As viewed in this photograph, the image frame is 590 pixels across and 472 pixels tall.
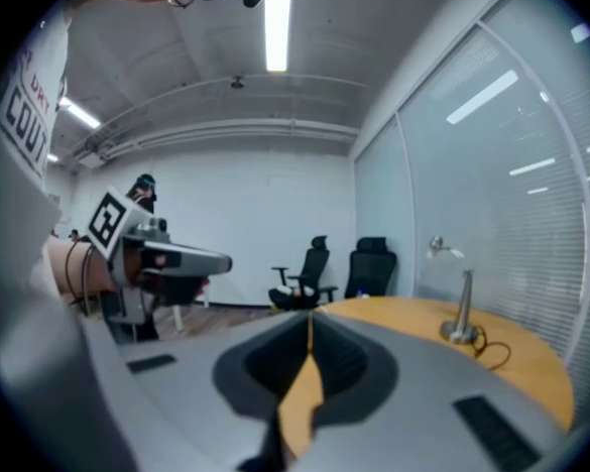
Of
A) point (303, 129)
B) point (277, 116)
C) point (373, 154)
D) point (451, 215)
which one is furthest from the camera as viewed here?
point (277, 116)

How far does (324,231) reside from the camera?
2249mm

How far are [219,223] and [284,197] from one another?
3.591 ft

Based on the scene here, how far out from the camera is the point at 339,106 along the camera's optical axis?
2196 millimetres

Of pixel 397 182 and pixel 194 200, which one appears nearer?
pixel 397 182

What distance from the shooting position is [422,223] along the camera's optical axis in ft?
2.945

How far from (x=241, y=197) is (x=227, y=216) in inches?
14.40

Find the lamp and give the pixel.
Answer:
[464,306]

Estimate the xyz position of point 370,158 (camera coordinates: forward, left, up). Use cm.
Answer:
(163.6, -92.5, 97.5)

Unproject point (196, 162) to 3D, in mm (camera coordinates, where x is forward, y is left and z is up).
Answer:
(2294, 1742, 1267)

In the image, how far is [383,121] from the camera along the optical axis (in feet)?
4.014

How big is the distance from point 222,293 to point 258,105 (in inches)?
124.96

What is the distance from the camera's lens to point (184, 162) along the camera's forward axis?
7.507ft

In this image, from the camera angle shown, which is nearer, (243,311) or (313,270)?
(313,270)

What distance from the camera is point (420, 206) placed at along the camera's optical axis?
0.914 m

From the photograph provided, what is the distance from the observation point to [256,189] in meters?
2.289

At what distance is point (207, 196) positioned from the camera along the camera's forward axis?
2273 millimetres

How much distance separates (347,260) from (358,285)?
0.842 m
